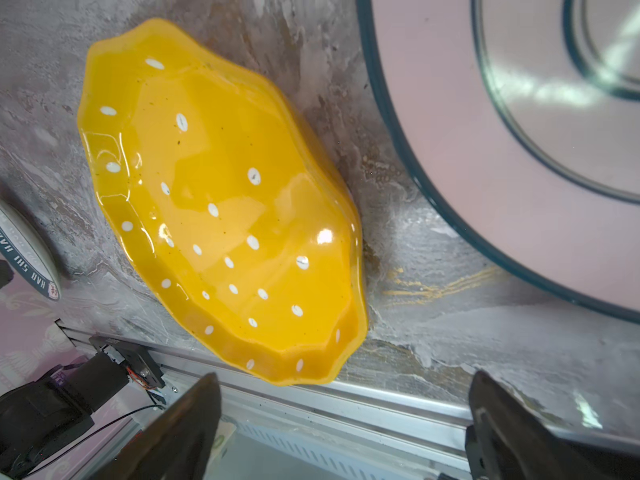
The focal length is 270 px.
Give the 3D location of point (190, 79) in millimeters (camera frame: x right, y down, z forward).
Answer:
(-57, -67, 124)

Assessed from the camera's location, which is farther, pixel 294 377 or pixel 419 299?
pixel 294 377

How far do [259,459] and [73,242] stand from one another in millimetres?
327

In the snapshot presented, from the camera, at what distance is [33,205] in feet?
1.151

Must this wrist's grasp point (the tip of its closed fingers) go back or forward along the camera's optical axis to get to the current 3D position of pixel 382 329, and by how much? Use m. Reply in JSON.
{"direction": "forward", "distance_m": 0.057}

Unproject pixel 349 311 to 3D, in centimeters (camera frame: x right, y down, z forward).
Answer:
(1.6, 3.4, 13.9)

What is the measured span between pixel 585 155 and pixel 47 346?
897 mm

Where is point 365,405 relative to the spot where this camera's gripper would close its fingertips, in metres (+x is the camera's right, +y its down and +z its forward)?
(0.026, 0.064, 0.100)

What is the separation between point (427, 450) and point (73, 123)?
33.9cm

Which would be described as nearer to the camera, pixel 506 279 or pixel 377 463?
pixel 506 279

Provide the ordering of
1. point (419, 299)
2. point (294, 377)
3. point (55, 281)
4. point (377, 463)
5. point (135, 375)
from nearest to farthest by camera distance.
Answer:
point (419, 299), point (294, 377), point (377, 463), point (55, 281), point (135, 375)

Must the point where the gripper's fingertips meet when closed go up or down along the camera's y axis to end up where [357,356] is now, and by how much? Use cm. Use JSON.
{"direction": "down", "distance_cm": 2.1}

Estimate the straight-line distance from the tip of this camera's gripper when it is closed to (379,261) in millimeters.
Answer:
57

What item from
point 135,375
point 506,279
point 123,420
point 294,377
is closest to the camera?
point 506,279

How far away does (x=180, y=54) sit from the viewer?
0.109 m

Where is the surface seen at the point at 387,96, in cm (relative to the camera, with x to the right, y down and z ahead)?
(2.1, -4.1, 8.0)

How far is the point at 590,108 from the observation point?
6.7 cm

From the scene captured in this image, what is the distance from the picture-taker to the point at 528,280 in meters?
0.082

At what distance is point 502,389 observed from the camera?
0.078m

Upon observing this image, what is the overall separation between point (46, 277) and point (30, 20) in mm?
396

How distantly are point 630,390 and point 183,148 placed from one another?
229 mm

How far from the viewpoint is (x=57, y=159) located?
0.261m

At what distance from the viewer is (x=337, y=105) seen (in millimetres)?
107

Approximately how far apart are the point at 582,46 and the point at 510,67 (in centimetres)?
1.6

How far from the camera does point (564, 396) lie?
0.112 metres

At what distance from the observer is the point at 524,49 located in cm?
6.9

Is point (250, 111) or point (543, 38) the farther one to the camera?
point (250, 111)
